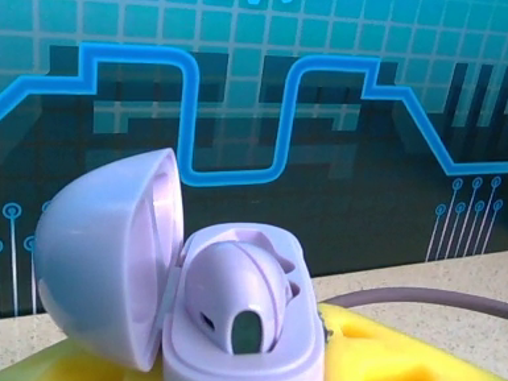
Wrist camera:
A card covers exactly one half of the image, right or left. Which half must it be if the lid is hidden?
left
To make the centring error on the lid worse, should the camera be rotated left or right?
right
